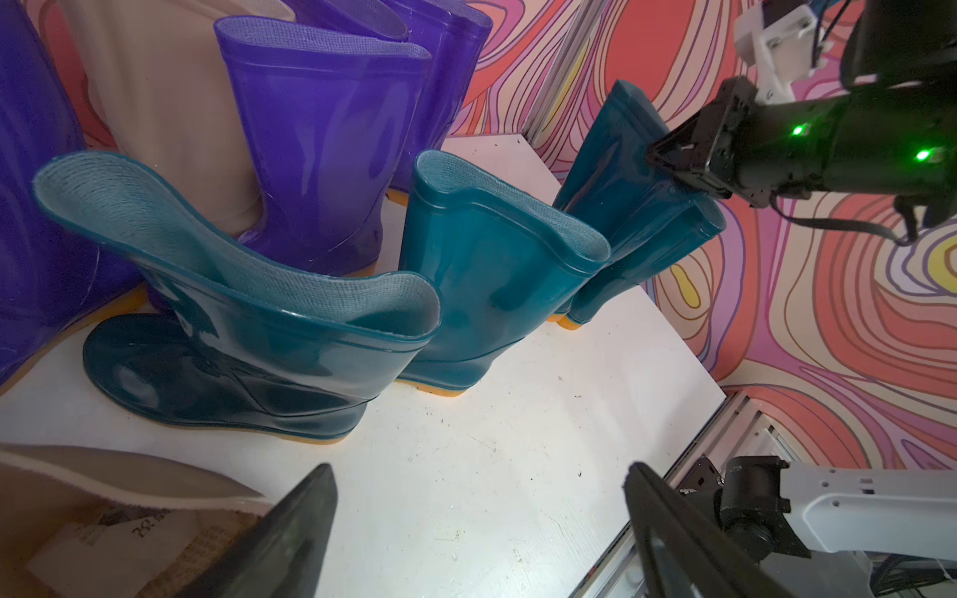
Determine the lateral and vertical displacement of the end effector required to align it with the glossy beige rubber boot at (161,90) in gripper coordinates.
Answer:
Left by 26.9 cm and up by 10.5 cm.
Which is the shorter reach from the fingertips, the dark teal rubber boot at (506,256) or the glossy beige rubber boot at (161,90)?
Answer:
The dark teal rubber boot.
